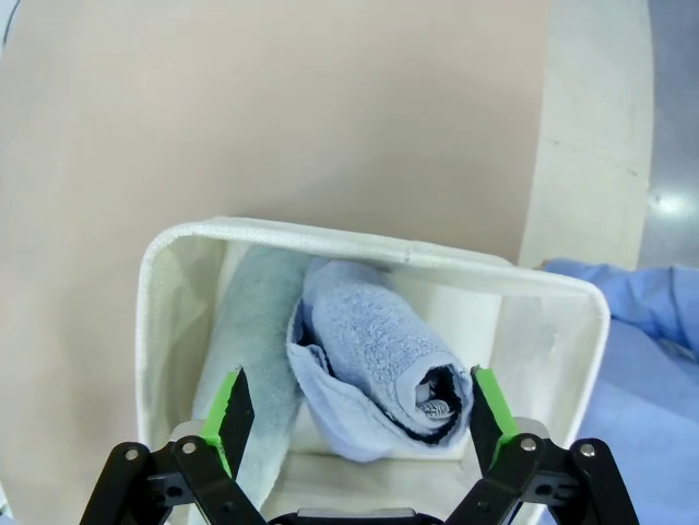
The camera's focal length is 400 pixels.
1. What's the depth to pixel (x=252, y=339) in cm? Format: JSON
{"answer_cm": 25.3}
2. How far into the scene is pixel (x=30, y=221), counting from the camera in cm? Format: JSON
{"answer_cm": 30.8}
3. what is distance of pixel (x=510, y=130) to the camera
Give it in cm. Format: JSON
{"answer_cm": 32.8}
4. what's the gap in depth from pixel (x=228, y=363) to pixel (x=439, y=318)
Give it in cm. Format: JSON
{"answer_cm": 9.8}
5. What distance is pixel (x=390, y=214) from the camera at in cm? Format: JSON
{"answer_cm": 33.2}
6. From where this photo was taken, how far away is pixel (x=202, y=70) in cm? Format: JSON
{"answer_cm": 30.4}
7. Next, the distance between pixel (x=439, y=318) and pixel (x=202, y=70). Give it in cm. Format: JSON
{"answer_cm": 30.5}
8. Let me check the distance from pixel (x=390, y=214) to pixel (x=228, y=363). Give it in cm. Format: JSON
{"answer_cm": 17.9}
